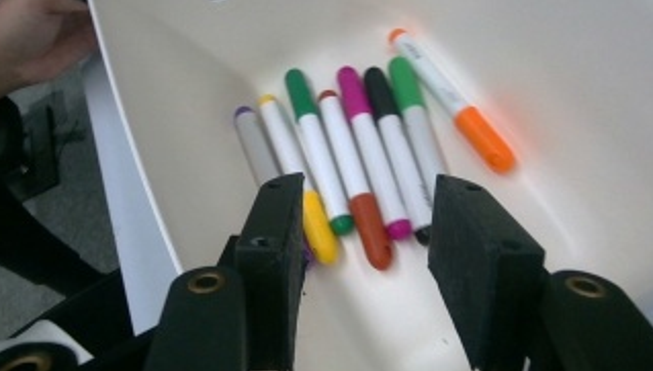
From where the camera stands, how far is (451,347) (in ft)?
0.79

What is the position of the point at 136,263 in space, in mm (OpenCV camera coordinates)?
(-133, 54, 309)

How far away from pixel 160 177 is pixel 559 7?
182 mm

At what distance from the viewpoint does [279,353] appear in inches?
3.13

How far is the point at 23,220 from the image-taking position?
45.6 cm

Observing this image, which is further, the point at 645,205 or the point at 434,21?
the point at 434,21

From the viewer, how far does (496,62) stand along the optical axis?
0.857ft

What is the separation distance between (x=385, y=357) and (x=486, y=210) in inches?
7.20

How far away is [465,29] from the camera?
27.4 centimetres

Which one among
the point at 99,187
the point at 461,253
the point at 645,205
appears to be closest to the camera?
the point at 461,253

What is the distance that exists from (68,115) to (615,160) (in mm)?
1480

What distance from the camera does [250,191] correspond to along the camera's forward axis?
0.28 m

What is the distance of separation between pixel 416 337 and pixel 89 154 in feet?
4.15

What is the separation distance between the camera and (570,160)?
23.9 cm

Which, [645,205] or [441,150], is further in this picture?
[441,150]

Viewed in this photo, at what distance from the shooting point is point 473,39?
0.889 ft

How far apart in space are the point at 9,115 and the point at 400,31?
32.4cm

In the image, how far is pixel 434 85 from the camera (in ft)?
0.96

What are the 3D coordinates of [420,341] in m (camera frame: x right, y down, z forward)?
(0.052, 0.086, 0.245)

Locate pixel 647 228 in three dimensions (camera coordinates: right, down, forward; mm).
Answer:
(144, 19, 198)

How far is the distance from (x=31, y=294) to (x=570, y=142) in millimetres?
1278

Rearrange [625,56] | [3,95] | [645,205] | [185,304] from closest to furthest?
1. [185,304]
2. [625,56]
3. [645,205]
4. [3,95]

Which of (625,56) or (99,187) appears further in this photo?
(99,187)
